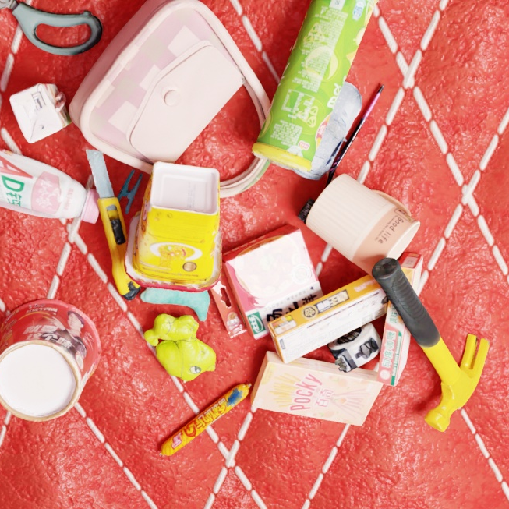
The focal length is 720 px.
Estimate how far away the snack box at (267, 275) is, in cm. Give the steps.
Opposite edges: (229, 251), (267, 334)
Actual size ≈ 11.5 cm
Apparent size = √((267 − 229)² + (334 − 251)²) = 91 px
Depth = focal length × actual size ÷ apparent size = 720 × 11.5 ÷ 91 = 91.0 cm
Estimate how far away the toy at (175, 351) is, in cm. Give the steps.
Opposite edges: (161, 313), (197, 376)
Actual size ≈ 9.5 cm
Apparent size = √((197 − 161)² + (376 − 313)²) = 73 px
Depth = focal length × actual size ÷ apparent size = 720 × 9.5 ÷ 73 = 93.7 cm
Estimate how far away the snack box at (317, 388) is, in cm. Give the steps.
Opposite edges: (256, 379), (375, 400)
Actual size ≈ 16.1 cm
Apparent size = √((375 − 256)² + (400 − 379)²) = 121 px
Depth = focal length × actual size ÷ apparent size = 720 × 16.1 ÷ 121 = 95.8 cm
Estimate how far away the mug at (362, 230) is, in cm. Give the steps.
Opposite edges: (321, 192), (404, 251)
Actual size ≈ 12.2 cm
Apparent size = √((404 − 321)² + (251 − 192)²) = 102 px
Depth = focal length × actual size ÷ apparent size = 720 × 12.2 ÷ 102 = 86.1 cm
